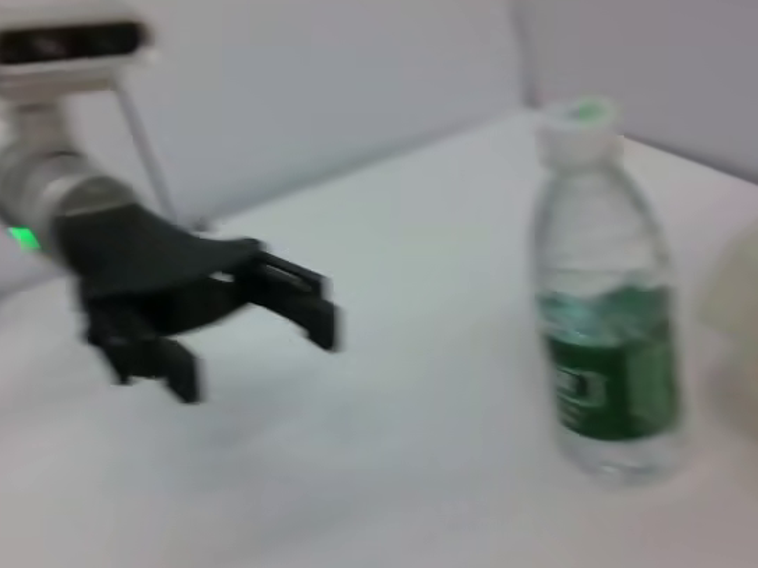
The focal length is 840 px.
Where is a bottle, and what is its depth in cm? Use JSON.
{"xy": [596, 321], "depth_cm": 37.5}
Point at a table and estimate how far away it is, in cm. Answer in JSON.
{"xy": [394, 514], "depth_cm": 43.1}
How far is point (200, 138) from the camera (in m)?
0.841
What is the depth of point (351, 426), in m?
0.504
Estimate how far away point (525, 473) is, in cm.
43.2
